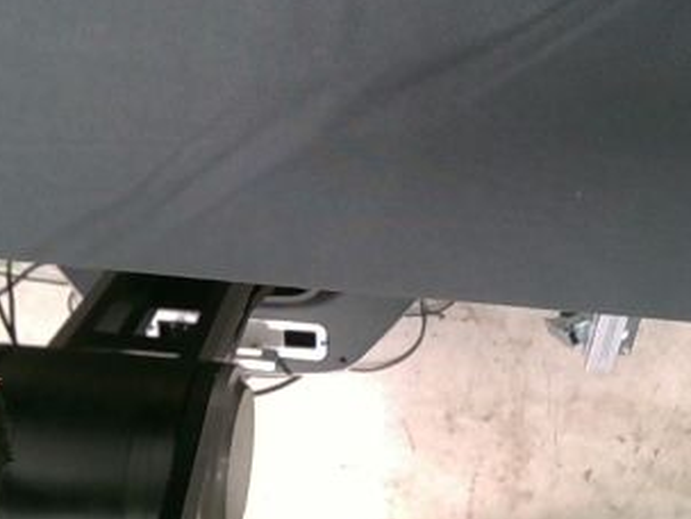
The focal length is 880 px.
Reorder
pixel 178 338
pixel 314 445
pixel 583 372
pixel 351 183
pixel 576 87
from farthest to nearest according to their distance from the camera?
pixel 314 445, pixel 583 372, pixel 178 338, pixel 351 183, pixel 576 87

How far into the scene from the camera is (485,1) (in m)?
0.190

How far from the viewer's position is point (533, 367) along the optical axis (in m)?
1.553

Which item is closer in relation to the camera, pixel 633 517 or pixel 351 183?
pixel 351 183

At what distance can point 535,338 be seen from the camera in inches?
59.17

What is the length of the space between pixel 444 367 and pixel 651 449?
1.466 ft

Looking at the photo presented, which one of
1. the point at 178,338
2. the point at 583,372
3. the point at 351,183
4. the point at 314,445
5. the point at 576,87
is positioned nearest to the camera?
the point at 576,87

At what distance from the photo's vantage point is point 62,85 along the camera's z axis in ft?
0.697

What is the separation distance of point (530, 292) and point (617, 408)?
1.453 m

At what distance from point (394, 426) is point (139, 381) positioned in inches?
47.55

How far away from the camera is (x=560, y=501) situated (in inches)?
70.75

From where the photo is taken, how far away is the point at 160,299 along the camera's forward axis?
0.726 meters

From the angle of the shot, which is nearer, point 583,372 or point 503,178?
point 503,178

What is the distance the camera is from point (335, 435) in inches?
67.74

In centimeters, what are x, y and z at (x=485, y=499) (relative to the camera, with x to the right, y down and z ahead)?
(28.5, 48.7, 181.4)

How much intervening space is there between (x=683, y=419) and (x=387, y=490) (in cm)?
59.8

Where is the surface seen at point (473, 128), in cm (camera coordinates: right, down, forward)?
(3.1, -3.2, 21.0)

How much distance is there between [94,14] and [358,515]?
1.787 meters

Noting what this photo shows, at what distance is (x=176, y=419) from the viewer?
51.4cm

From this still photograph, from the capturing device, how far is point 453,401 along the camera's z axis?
162.5cm

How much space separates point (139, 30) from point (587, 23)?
102 mm

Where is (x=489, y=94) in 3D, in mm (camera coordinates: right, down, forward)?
(34, -39, 204)

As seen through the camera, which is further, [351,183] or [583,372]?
[583,372]
